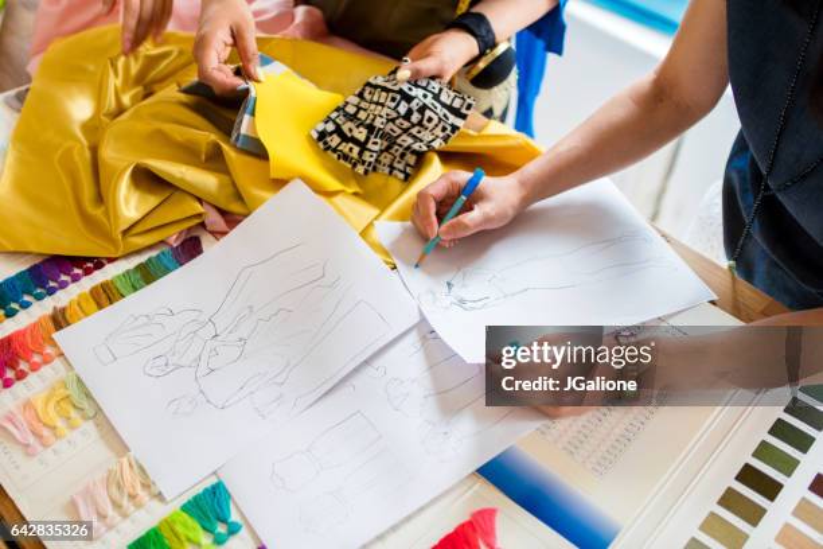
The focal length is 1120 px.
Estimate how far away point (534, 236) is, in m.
1.13
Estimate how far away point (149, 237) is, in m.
1.10
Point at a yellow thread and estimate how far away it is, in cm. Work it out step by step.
Position in the image: (50, 411)
Opposite edges: (45, 392), (59, 437)
Size in pixels = √((59 − 45)² + (437 − 392)²) = 47 px
True size ≈ 4.2 cm
Depth = focal length × true size ÷ size in pixels = 1120 × 4.2 ÷ 47 = 100.1 cm
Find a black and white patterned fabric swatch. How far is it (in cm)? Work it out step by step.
Position in the image: (393, 124)
Opposite edges: (319, 144), (474, 101)
Size in pixels = √((474 − 319)² + (144 − 101)²) = 161 px
True size ≈ 16.6 cm
Depth = focal length × true size ÷ size in pixels = 1120 × 16.6 ÷ 161 = 115.5 cm
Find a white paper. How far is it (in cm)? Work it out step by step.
Position in the image: (237, 338)
Opposite edges: (108, 416), (374, 254)
Size in pixels = √((374 − 108)² + (416 − 254)²) = 311 px
True size ≈ 28.6 cm
Depth = focal length × true size ÷ size in pixels = 1120 × 28.6 ÷ 311 = 103.0 cm
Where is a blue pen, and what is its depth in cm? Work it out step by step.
Position in the image: (453, 211)
Opposite edges: (414, 267), (482, 170)
Size in pixels = √((482 − 414)² + (267 − 170)²) = 118 px
True size ≈ 11.7 cm
Depth = focal length × true size ÷ size in pixels = 1120 × 11.7 ÷ 118 = 111.1 cm
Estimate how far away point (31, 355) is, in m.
1.01
